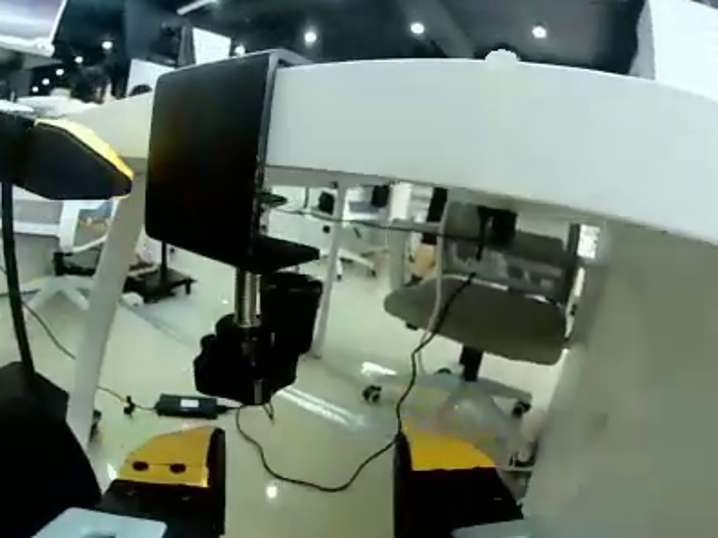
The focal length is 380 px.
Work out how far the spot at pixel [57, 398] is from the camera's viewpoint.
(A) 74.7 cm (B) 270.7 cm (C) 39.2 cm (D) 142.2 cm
A
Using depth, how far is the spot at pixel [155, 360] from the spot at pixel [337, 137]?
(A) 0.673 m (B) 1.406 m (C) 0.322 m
B
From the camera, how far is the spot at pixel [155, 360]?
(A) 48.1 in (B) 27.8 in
A
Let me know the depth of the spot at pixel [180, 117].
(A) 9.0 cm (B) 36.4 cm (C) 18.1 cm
A
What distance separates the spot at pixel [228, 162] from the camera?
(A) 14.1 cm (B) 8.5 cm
B
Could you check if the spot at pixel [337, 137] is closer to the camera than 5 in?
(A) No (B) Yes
B
